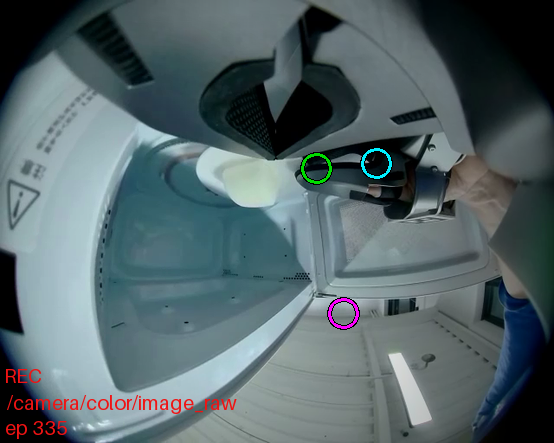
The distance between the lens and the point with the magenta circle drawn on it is 482.7 centimetres.
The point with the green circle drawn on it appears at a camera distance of 12.0 centimetres.
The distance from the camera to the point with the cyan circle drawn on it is 9.4 centimetres.
